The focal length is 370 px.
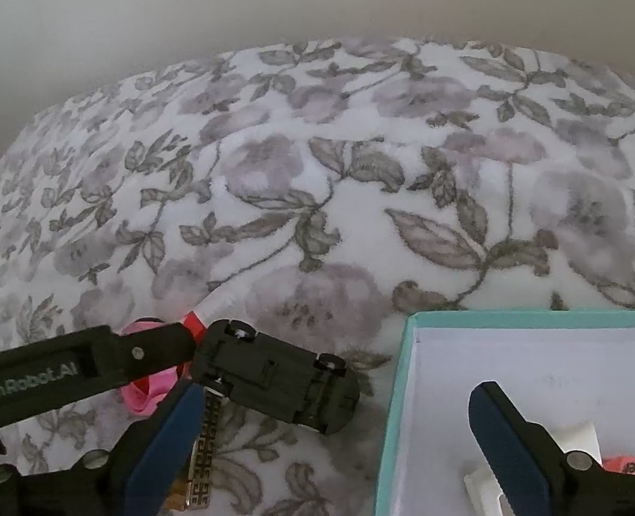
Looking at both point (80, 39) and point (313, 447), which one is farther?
point (80, 39)

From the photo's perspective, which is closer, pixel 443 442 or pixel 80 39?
pixel 443 442

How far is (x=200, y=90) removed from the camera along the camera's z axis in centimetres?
35.8

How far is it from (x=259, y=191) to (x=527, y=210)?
167 mm

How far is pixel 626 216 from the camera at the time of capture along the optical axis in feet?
0.522

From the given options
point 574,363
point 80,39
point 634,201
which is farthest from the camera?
point 80,39

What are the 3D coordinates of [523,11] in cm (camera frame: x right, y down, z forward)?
(19.9, -25.0, 26.6)

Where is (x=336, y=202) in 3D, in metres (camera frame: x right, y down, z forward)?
(0.012, -0.034, 0.223)

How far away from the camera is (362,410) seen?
0.519ft

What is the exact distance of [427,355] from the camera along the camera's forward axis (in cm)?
15.8

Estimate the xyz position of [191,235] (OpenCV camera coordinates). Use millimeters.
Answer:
(-86, -16, 243)

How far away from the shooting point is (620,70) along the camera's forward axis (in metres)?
0.232

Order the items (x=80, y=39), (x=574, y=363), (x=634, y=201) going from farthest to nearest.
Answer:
(x=80, y=39), (x=634, y=201), (x=574, y=363)

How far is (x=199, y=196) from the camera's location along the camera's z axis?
0.248m

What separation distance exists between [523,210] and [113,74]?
62.2 centimetres

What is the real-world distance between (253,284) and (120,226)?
0.432 feet

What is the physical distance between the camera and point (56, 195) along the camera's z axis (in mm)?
349

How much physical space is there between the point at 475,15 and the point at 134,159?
1.206 feet

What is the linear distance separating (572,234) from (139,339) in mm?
222

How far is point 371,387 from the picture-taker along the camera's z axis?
163mm

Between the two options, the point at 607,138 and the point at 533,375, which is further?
the point at 607,138

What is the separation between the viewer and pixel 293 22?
14.47 inches

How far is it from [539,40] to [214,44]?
1.269 feet
